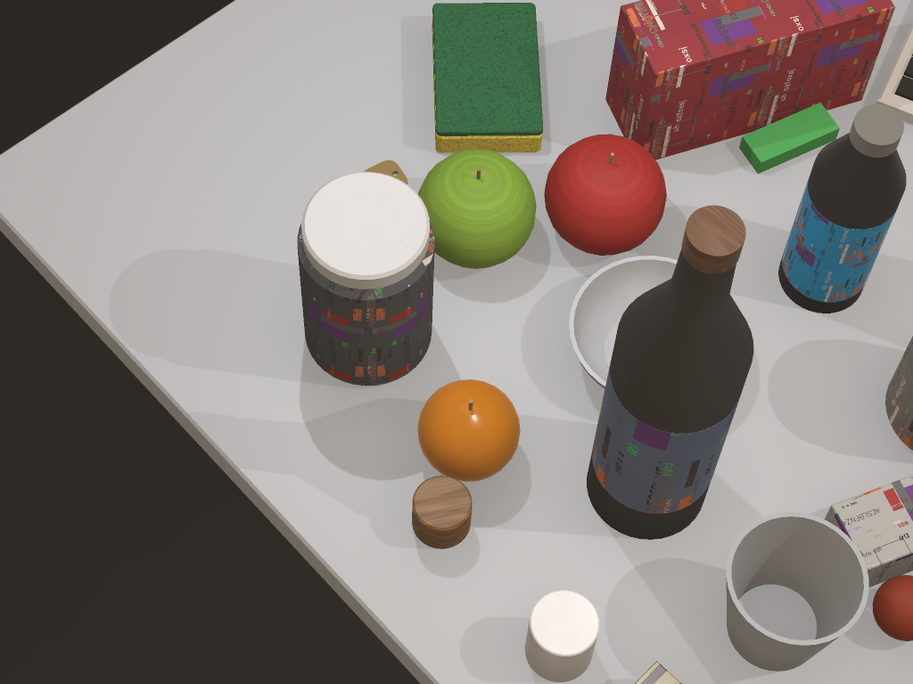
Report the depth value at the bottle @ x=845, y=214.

116.4 centimetres from the camera.

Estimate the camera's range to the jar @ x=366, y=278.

Approximately 111.3 centimetres.

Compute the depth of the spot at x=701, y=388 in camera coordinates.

That's 101.5 centimetres.

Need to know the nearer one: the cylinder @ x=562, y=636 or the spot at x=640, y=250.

the cylinder @ x=562, y=636

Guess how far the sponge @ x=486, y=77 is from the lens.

I'd estimate 132.1 centimetres.

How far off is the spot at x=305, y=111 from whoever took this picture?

Looks like 133.6 centimetres.

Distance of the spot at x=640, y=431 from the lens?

I'd estimate 106.4 centimetres.

